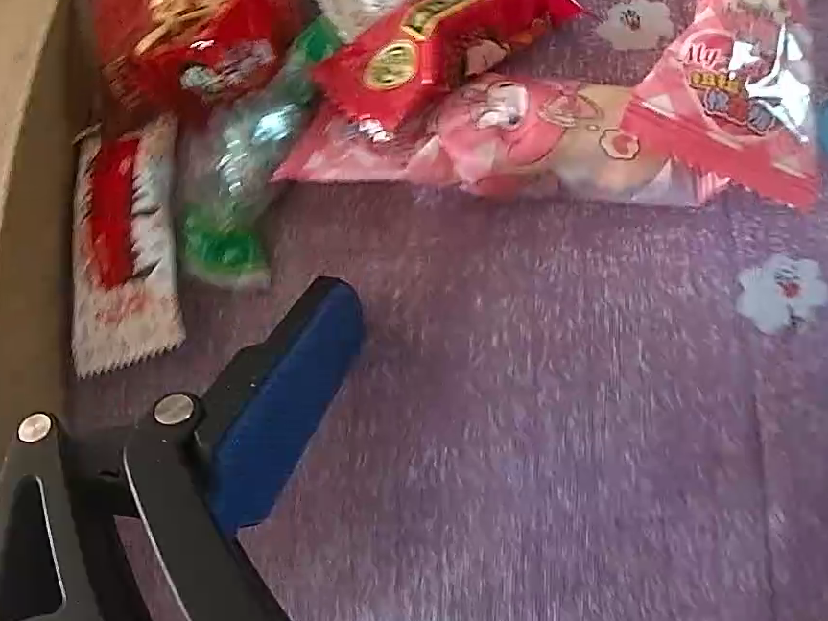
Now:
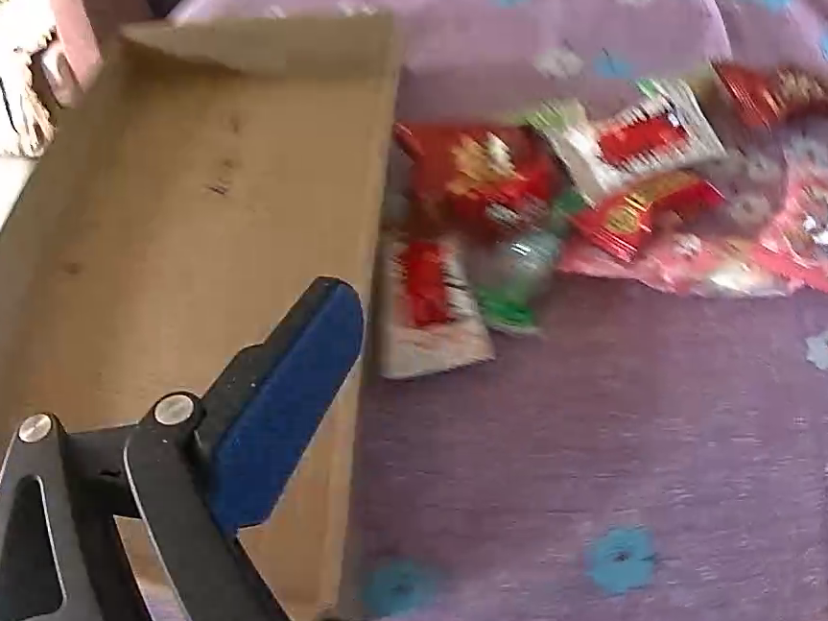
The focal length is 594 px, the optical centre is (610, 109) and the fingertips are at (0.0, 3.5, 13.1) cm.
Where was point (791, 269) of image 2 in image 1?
[704, 153]
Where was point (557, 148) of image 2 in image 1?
out of view
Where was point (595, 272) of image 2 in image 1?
[327, 172]
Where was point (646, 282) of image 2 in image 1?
[427, 185]
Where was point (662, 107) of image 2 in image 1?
out of view
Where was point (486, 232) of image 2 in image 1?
[197, 113]
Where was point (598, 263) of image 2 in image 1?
[336, 154]
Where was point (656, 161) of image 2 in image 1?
out of view
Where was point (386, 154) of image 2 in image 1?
[60, 5]
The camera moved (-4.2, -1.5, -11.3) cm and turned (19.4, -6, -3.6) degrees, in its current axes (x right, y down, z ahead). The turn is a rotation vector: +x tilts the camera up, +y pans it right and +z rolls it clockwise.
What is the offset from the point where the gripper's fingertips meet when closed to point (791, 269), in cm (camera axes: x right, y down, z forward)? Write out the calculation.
Match in image 1: (704, 153)
Lens distortion: too large to triangulate
Estimated depth ≈ 21.5 cm
Right of the camera ≈ 7.0 cm
Down from the camera ≈ 6.1 cm
Offset = (right, down, depth) - fingertips = (7.0, 6.1, 21.5) - (0.0, 3.5, 13.1) = (7.0, 2.6, 8.4) cm
Between the fingers? no
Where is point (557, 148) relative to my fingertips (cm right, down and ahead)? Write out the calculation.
Match in image 1: out of view, so can't triangulate
Estimated depth ≈ 26.3 cm
Right of the camera = (x - centre x) × depth / focal length = (557 - 610) × 26.3 / 594 = -2.3 cm
Down from the camera = (y - centre y) × depth / focal length = (148 - 109) × 26.3 / 594 = 1.7 cm
Offset = (right, down, depth) - fingertips = (-2.3, 1.7, 26.3) - (0.0, 3.5, 13.1) = (-2.3, -1.8, 13.2) cm
Between the fingers? no
